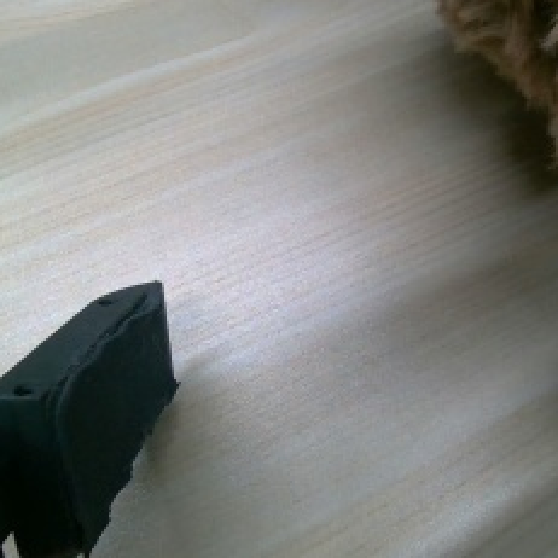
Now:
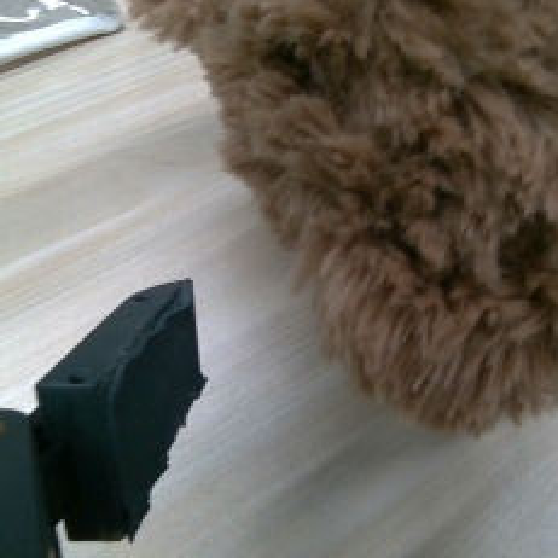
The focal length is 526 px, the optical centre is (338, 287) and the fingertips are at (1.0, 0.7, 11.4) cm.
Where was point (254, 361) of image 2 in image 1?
[364, 222]
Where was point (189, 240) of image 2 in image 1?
[310, 76]
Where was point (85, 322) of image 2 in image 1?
[183, 155]
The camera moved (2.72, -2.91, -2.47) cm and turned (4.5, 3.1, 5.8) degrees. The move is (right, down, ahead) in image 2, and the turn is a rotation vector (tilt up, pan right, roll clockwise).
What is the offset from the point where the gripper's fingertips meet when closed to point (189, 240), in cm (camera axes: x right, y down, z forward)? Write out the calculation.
Match in image 1: (310, 76)
Lens distortion: small
Corrected for the turn = (310, 76) rotated by (-4.5, -3.1, -5.8) degrees = (264, 127)
Disparity in y = 127 - 240 = -113 px
Pixels from centre = 127 - 287 = -160 px
Depth = (focal length * move down - pixels from centre * move ahead) / disparity = (526 * (-2.91) - (-160) * (-2.47)) / (-113) = (-1530.66 - 395.2) / (-113) = -1925.86 / (-113) = 17.0 cm
Right of the camera = (x - centre x) * depth / focal length = (189 - 338) * 17.0 / 526 = -4.8 cm
Down from the camera = (y - centre y) * depth / focal length = (240 - 287) * 17.0 / 526 = -1.5 cm
From the fingertips = (right, down, depth) - fingertips = (-4.8, -1.5, 17.0) - (1.0, 0.7, 11.4) = (-5.8, -2.2, 5.6) cm
Between the fingers? no
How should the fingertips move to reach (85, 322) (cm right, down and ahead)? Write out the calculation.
Match in image 1: (183, 155)
Lens distortion: small
Corrected for the turn = (183, 155) rotated by (-4.5, -3.1, -5.8) degrees = (144, 214)
Disparity in y = 214 - 322 = -108 px
Pixels from centre = 214 - 287 = -73 px
Depth = (focal length * move down - pixels from centre * move ahead) / disparity = (526 * (-2.91) - (-73) * (-2.47)) / (-108) = (-1530.66 - 180.31) / (-108) = -1710.97 / (-108) = 15.8 cm
Right of the camera = (x - centre x) * depth / focal length = (85 - 338) * 15.8 / 526 = -7.6 cm
Down from the camera = (y - centre y) * depth / focal length = (322 - 287) * 15.8 / 526 = 1.1 cm
From the fingertips = (right, down, depth) - fingertips = (-7.6, 1.1, 15.8) - (1.0, 0.7, 11.4) = (-8.6, 0.4, 4.4) cm
Between the fingers? no
